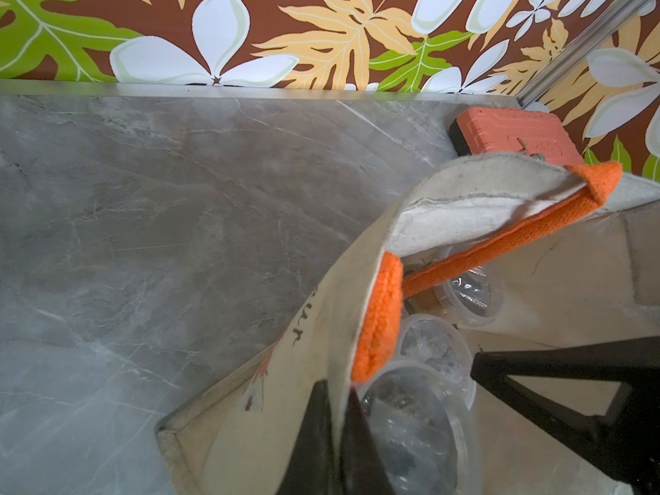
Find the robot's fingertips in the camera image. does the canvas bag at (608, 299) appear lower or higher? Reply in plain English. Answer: The canvas bag at (608, 299) is higher in the camera image.
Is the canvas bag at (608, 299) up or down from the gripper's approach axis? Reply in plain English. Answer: Go down.
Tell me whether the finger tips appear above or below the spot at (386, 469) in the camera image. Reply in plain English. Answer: In the camera image, the finger tips are above the spot at (386, 469).
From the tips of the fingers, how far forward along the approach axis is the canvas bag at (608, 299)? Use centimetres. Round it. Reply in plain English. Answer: 11 cm along the approach axis.
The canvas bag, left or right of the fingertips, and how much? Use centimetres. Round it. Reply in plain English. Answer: From here, 20 cm to the right.
